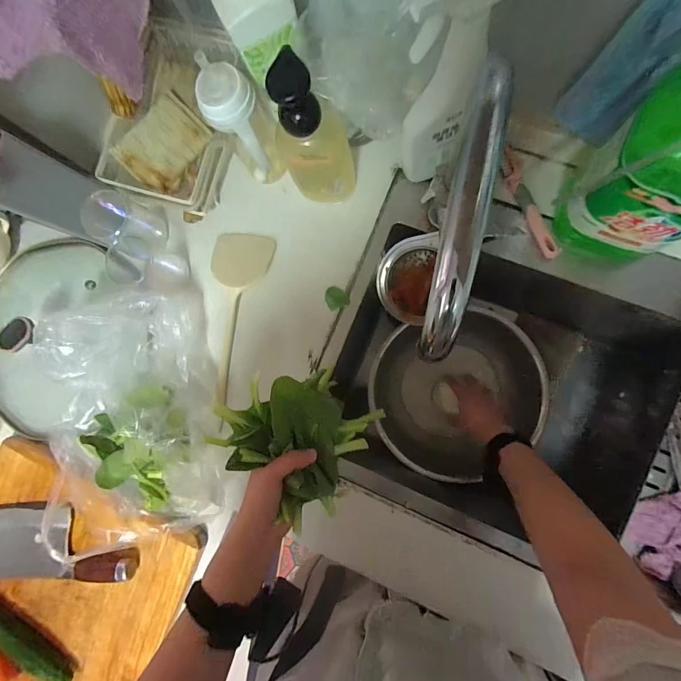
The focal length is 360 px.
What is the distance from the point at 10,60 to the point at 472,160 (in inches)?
17.02

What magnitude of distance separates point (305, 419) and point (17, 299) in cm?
57.3

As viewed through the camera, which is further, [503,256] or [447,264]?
[503,256]

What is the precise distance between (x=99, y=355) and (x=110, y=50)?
344 millimetres

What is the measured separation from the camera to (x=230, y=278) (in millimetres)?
541

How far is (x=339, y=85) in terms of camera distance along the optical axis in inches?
17.07

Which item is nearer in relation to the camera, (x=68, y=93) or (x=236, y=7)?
(x=236, y=7)

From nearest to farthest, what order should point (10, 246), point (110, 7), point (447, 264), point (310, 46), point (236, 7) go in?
point (447, 264) → point (110, 7) → point (236, 7) → point (310, 46) → point (10, 246)

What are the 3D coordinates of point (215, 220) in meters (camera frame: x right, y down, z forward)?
(-0.193, -0.184, 0.572)

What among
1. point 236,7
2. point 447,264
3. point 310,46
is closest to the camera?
point 447,264

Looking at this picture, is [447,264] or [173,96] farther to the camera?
[173,96]

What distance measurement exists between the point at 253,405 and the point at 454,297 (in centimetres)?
23.8

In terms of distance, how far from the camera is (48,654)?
19.87 inches

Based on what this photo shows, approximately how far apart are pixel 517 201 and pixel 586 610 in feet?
1.541

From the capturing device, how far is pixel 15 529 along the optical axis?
53.2 centimetres

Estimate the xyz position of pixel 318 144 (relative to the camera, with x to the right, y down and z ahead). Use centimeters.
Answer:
(-2.5, -23.0, 43.4)

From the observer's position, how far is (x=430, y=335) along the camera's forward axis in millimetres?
227

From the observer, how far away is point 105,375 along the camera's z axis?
0.499 metres

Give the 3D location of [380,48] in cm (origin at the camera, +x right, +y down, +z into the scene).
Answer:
(4.6, -33.0, 41.9)

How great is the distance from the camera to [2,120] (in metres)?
0.445

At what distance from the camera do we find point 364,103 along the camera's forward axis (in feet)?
1.461

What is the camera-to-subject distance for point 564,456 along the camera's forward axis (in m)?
0.645

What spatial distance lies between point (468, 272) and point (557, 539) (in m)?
0.297
